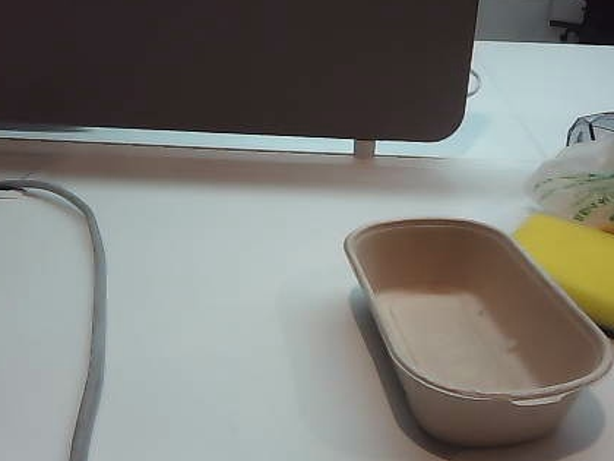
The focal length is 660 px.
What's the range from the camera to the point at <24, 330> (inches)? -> 16.3 in
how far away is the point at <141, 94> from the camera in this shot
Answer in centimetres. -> 68.5 cm
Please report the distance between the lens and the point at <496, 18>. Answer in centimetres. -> 351.5 cm
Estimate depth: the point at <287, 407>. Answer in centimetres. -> 34.9 cm
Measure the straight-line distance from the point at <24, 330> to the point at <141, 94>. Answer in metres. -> 0.336 m
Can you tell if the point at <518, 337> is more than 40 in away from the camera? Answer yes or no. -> no
